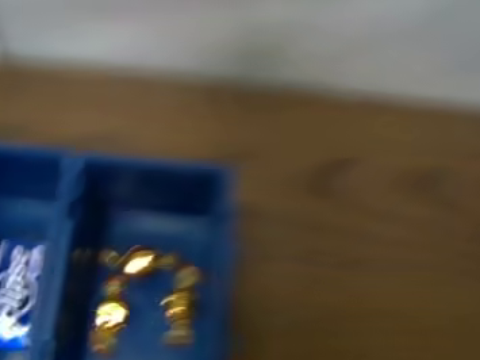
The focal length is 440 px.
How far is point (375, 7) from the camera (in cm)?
29.2
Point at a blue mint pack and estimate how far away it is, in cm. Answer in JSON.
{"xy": [12, 295], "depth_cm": 29.6}
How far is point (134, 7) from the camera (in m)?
0.308
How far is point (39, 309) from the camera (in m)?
0.244
